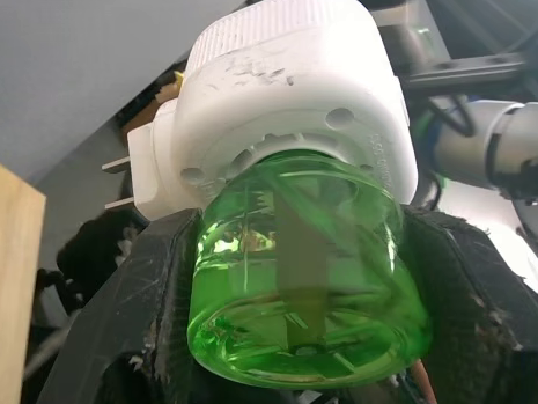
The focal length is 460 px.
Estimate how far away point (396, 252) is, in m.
0.079
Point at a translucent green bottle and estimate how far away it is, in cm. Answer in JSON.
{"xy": [306, 302], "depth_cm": 7.2}
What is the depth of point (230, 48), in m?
0.104
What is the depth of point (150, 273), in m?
0.072
